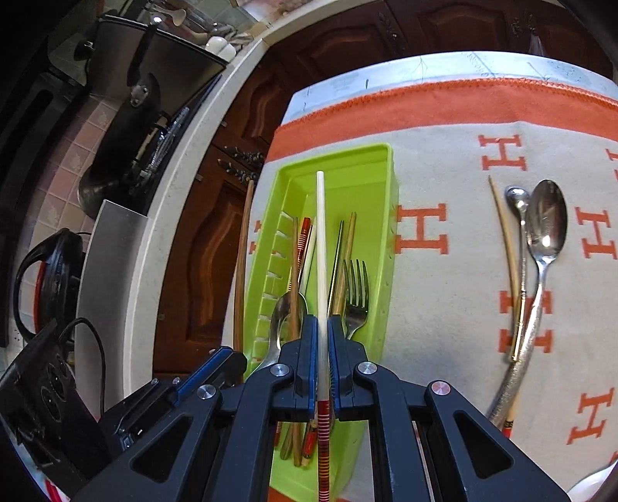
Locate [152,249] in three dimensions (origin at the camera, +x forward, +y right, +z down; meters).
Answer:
(0.310, -0.264, -0.019)

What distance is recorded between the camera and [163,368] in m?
0.316

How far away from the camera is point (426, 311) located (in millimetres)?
173

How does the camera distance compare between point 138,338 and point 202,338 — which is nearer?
point 138,338

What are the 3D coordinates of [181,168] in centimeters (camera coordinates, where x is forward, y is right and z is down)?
(34.6, -24.3, -16.6)

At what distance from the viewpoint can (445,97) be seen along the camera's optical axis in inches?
8.32

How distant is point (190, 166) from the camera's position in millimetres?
361

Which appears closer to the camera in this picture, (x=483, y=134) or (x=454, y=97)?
(x=483, y=134)

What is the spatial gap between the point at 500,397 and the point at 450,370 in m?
0.051

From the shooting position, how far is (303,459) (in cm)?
17.5

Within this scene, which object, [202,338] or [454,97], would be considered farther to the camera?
[202,338]

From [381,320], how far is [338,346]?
89 mm

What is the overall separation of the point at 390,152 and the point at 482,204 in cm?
9.3

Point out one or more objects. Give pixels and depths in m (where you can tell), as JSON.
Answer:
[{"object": "white chopstick", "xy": [321, 239]}, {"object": "grey cloth", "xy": [456, 216], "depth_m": 0.178}, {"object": "thin stick", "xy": [506, 239], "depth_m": 0.147}, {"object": "small spoon", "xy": [520, 205]}, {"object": "large spoon", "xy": [547, 228]}]

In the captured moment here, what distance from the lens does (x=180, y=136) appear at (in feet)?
1.353

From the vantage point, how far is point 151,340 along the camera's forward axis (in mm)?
299

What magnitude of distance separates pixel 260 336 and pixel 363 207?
6.50 inches

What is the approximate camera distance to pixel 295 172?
0.247m
